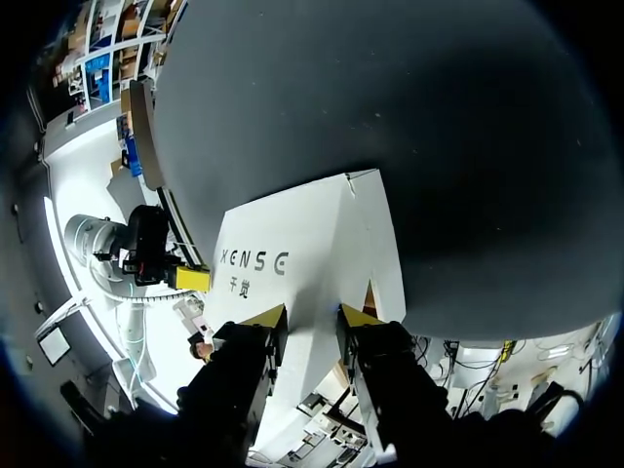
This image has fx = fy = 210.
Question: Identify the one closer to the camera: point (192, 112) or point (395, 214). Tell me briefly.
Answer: Of point (395, 214) and point (192, 112), the one nearer the lens is point (395, 214).

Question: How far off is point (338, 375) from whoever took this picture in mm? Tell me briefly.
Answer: From the lens, point (338, 375) is about 1199 millimetres away.

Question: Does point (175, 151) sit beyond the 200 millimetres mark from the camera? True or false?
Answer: true

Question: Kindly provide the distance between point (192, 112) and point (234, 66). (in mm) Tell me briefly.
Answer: Going straight from point (192, 112) to point (234, 66) covers 172 millimetres.

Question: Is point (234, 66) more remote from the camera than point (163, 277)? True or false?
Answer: false

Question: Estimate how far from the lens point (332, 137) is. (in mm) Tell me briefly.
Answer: Measured from the camera, point (332, 137) is 152 millimetres away.

